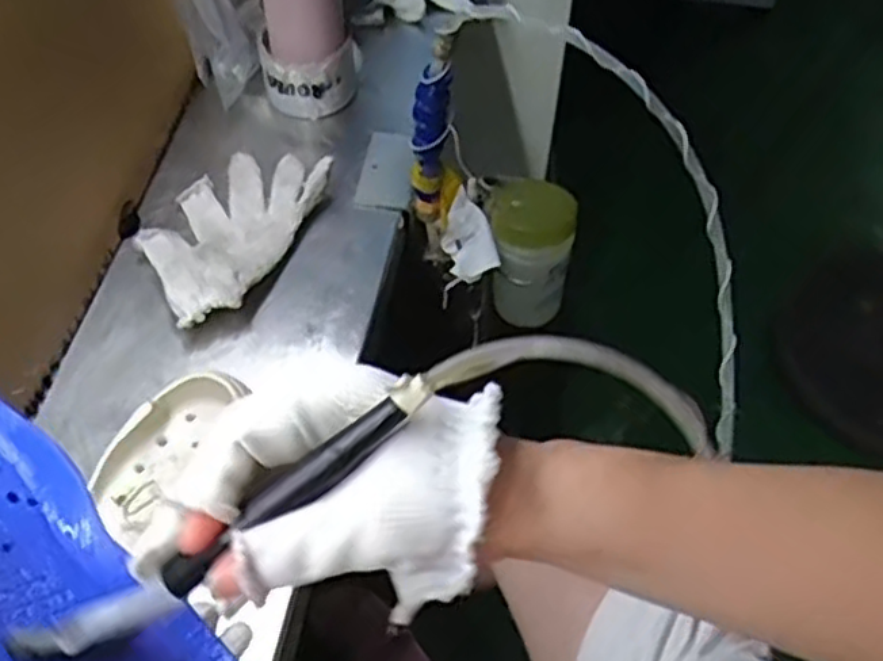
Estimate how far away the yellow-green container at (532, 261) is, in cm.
81.6
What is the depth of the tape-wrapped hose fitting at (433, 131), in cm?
64.9
